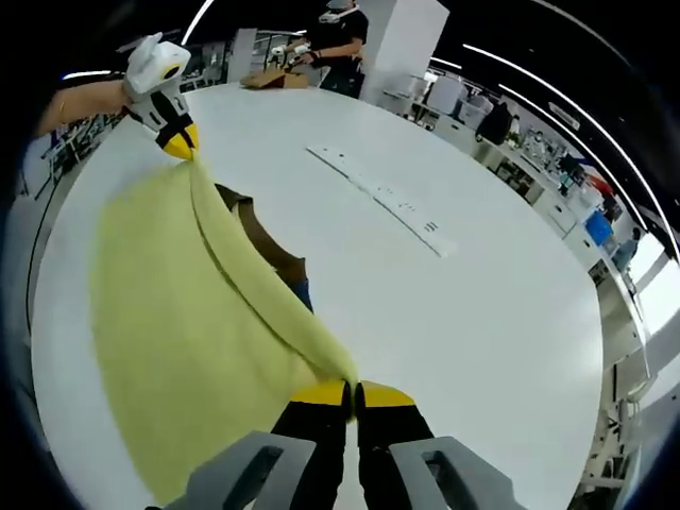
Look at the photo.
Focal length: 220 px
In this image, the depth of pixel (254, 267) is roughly 15.5 centimeters.
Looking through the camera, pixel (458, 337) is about 18.7 centimeters away.
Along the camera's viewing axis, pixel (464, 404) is 14.8 centimeters out.
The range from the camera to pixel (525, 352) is 19.3 centimeters.
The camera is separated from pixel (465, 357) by 17.6 centimeters.
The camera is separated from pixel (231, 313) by 14.2 centimeters.
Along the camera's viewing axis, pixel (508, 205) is 44.9 centimeters out.
